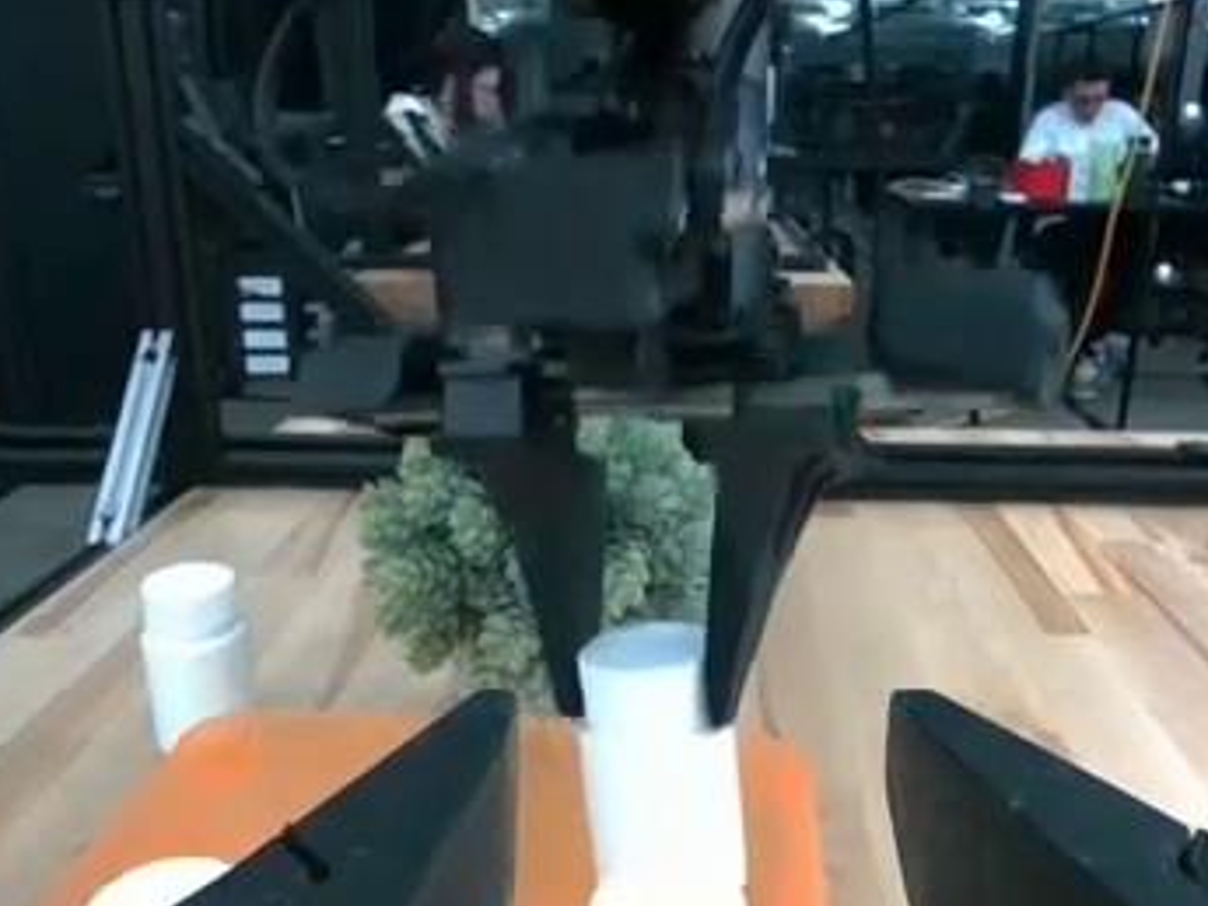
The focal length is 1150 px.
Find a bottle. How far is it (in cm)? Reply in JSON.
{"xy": [194, 627], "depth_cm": 43.4}
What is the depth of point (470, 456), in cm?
28.0
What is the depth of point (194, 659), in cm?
43.6
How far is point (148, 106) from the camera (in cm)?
69.6
